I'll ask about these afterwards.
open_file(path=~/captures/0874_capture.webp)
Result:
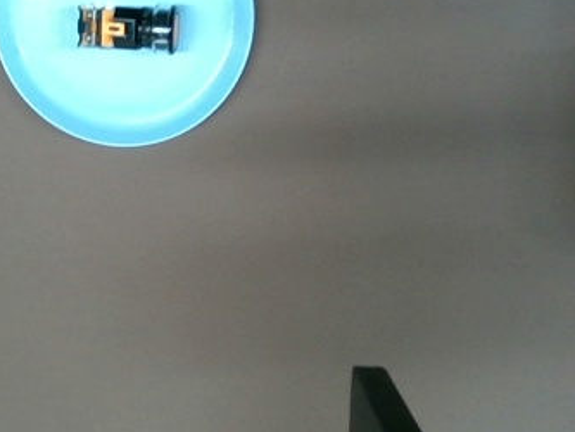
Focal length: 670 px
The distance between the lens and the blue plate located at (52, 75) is 18.4 in.
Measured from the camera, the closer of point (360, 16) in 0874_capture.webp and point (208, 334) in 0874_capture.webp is point (360, 16) in 0874_capture.webp.
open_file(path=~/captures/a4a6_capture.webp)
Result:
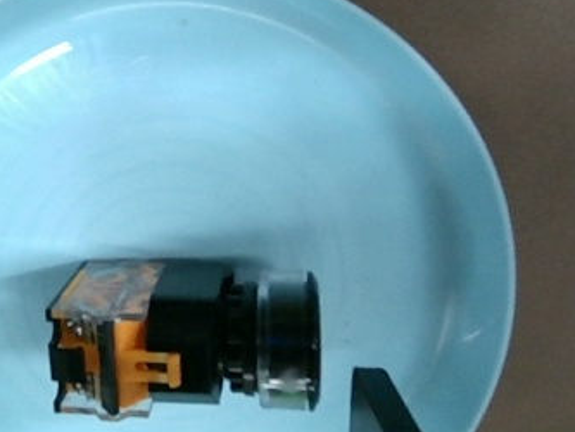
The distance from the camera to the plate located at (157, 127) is 7.0 in.
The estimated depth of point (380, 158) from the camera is 7.3 in.
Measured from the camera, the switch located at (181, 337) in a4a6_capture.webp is 6.4 in away.
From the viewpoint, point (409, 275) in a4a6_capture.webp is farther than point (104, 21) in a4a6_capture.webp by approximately 1.4 in.
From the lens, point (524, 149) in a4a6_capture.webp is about 7.9 in away.
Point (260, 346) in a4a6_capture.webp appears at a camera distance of 6.6 in.
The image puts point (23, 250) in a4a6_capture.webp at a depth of 7.2 in.
